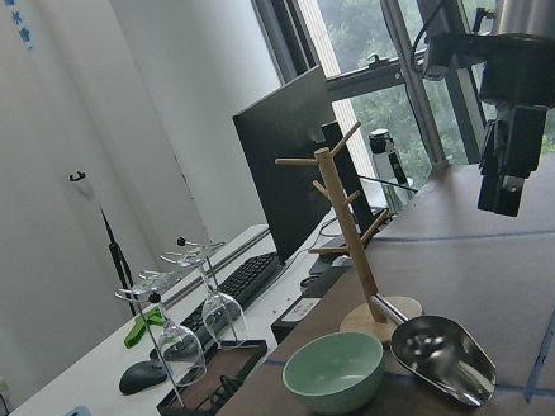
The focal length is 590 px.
From the viewpoint of this photo, the point at x=250, y=332 is 1.3 m away.
From the viewpoint of this photo, the point at x=104, y=197 is 2.7 m away.
From the viewpoint of this photo, the point at x=109, y=367 is 1.4 m away.
